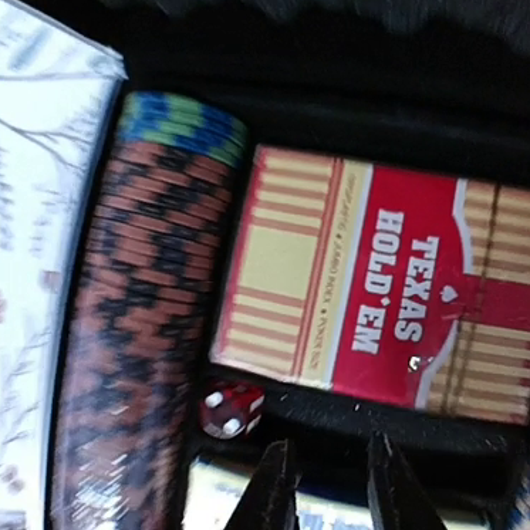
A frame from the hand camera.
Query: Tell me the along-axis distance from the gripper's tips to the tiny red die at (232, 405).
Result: About 0.04 meters, forward only.
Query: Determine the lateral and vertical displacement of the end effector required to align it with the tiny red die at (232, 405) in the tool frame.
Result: Move 0.03 meters left and 0.02 meters down.
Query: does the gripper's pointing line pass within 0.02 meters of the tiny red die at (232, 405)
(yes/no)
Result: no
